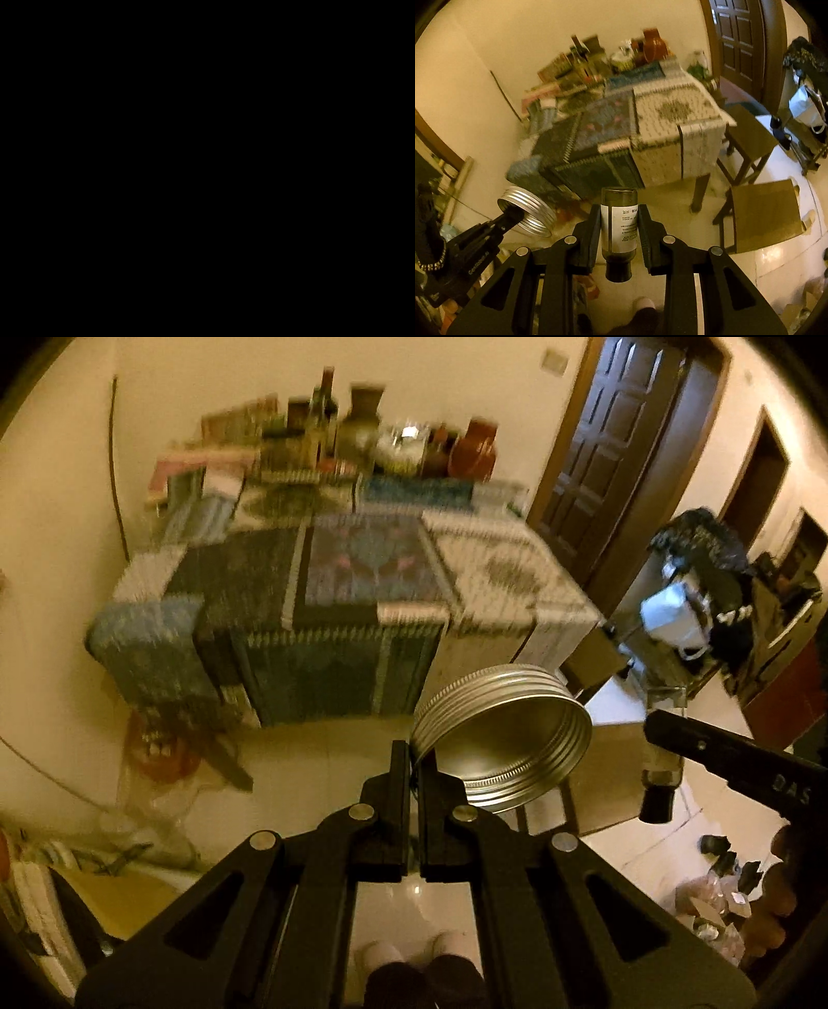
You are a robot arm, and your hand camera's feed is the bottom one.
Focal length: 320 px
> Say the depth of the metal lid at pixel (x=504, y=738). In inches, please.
Around 5.6 inches
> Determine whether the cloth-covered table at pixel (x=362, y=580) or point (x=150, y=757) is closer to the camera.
The cloth-covered table at pixel (x=362, y=580)
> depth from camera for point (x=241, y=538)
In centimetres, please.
Around 41.9 centimetres
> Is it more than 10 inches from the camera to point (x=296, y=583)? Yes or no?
Yes
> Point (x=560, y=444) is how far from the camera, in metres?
Around 0.822 metres
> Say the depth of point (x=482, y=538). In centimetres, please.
Around 52.1 centimetres
